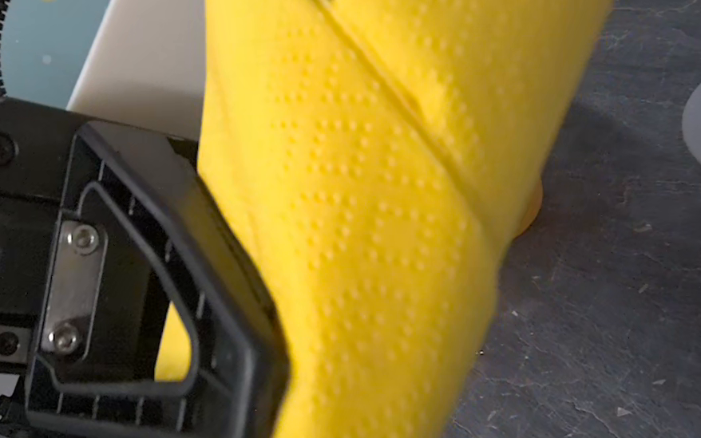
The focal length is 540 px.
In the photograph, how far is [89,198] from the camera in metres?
0.101

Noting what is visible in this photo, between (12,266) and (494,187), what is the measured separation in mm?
104

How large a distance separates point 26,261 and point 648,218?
0.389m

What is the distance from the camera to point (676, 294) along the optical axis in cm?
37.6

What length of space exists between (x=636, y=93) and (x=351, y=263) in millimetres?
455

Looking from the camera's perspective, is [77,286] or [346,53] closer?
[346,53]

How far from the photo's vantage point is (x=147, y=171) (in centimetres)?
9.2

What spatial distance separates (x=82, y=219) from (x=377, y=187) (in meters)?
0.072

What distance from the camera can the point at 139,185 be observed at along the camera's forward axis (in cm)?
8.8

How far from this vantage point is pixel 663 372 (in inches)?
14.05

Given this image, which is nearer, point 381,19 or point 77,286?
point 381,19

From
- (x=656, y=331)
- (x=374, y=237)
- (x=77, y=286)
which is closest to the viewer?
(x=374, y=237)

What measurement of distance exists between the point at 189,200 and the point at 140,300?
34mm

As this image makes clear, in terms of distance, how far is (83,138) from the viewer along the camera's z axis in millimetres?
104

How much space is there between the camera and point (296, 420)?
61 millimetres

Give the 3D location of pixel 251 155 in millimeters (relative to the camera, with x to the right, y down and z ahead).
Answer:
(-13, -7, 67)

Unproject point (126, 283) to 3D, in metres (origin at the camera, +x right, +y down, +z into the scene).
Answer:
(-0.047, 0.013, 0.106)

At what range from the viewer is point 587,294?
1.297 ft

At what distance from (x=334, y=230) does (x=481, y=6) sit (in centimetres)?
2.6

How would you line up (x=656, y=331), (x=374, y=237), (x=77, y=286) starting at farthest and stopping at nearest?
(x=656, y=331), (x=77, y=286), (x=374, y=237)

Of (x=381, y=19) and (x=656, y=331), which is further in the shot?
(x=656, y=331)

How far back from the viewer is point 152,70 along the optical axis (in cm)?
13.0

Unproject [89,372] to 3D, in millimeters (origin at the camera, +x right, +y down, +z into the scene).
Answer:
(-54, 30, 103)
